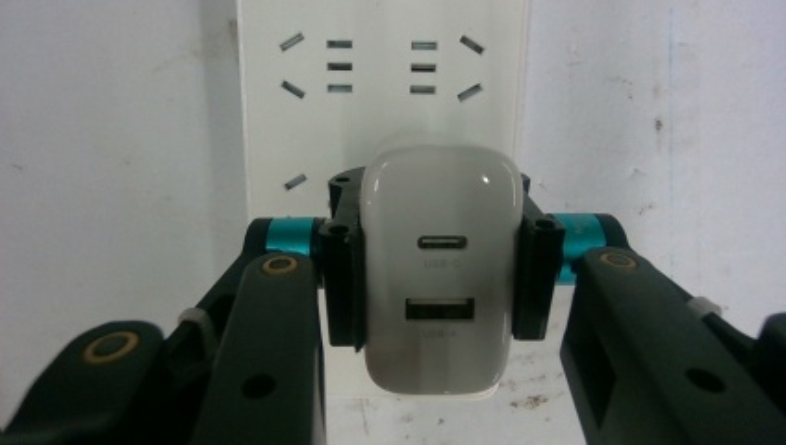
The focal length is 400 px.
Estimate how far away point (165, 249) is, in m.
0.16
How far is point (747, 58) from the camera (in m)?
0.15
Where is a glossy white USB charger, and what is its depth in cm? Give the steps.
Position in the image: (440, 269)
Edge pixels: (438, 394), (441, 145)
Apparent size = √((441 - 438)² + (394 - 145)²) = 249 px
Physical size ≈ 5.5 cm
Distance = focal length × physical size / apparent size = 400 × 5.5 / 249 = 8.8 cm
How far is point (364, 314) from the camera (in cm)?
8.9
